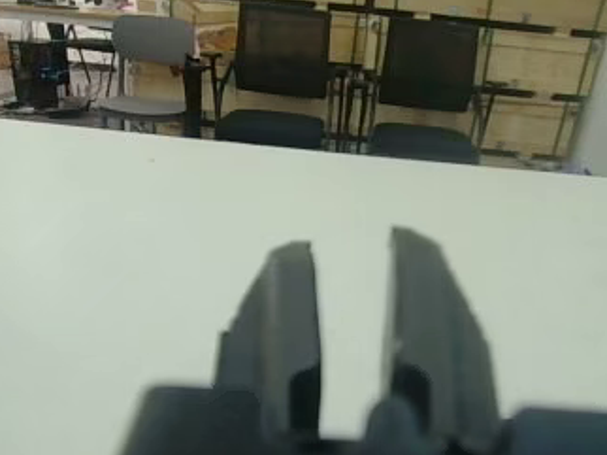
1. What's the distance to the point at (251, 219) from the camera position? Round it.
0.4 metres
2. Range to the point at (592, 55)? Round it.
2.6 metres
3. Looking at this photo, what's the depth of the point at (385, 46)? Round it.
2.6 metres
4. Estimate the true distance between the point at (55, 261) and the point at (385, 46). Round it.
2.4 metres
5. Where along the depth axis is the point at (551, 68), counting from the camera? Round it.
2.6 metres
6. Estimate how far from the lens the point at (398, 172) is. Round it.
0.6 metres
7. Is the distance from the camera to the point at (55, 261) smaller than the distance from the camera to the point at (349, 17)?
yes
